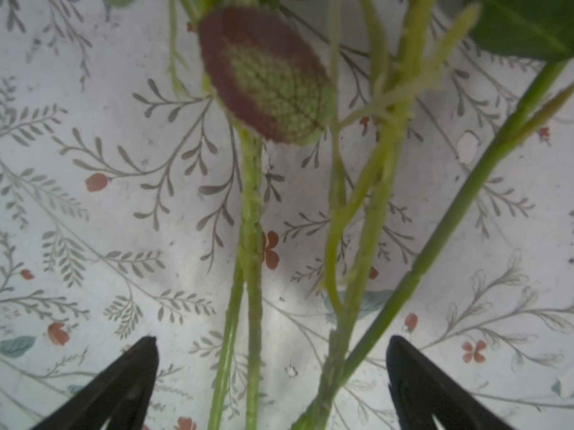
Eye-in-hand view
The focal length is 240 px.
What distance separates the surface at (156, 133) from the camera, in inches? 4
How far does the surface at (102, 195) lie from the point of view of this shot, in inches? 4
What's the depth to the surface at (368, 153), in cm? 10
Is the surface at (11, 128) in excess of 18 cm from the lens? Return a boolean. false
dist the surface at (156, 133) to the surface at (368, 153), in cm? 9
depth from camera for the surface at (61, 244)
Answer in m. 0.11
